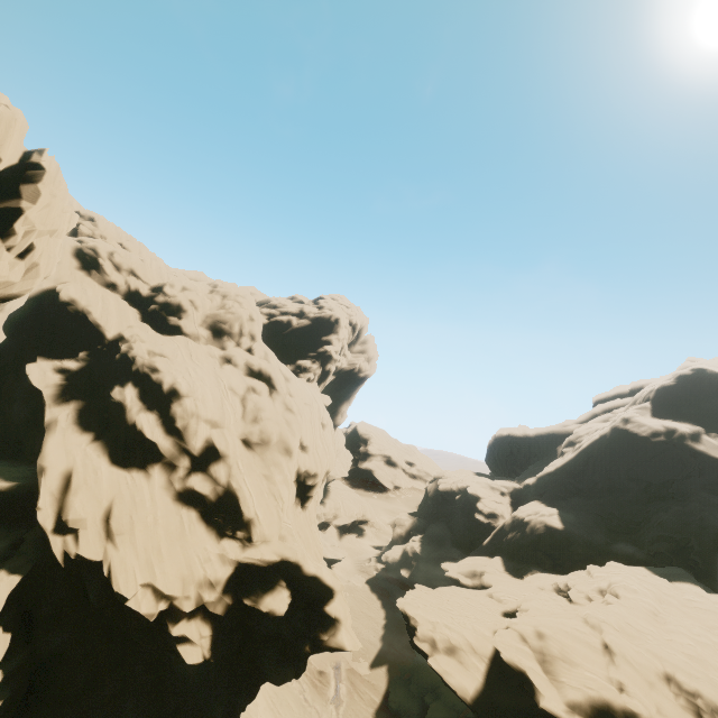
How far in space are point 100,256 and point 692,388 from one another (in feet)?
286

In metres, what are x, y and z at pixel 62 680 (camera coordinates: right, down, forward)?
(-15.23, 16.49, 18.42)

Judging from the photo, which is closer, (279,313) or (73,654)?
(73,654)

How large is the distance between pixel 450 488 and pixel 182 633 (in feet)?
198

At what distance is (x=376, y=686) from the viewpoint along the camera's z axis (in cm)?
4275

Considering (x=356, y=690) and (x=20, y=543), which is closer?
(x=20, y=543)

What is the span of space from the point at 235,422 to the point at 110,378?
10857 mm

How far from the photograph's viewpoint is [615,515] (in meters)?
50.9

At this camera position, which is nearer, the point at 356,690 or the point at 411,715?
the point at 411,715

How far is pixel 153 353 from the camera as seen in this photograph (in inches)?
1232

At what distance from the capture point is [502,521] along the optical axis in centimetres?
5912

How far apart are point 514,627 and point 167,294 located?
45.7 metres

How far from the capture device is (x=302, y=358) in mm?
54094

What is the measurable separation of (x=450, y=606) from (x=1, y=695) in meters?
32.4

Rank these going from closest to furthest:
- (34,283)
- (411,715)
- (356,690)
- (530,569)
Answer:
(34,283)
(411,715)
(356,690)
(530,569)

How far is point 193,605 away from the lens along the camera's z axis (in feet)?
69.0

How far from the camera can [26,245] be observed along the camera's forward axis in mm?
18172

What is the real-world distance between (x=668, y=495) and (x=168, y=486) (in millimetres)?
61545

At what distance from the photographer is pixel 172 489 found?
25500 mm

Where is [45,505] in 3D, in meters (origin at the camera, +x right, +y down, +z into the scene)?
(-18.22, 8.51, 20.86)

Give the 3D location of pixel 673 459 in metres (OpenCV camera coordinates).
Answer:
(43.34, 13.83, 49.44)

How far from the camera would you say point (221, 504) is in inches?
1028

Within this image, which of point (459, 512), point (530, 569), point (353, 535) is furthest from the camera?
point (353, 535)
